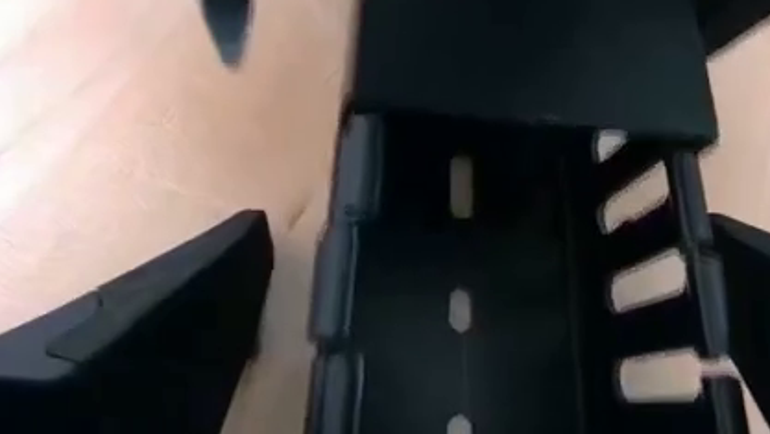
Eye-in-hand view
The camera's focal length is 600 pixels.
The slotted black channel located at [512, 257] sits 0.006 meters from the gripper's fingertips.
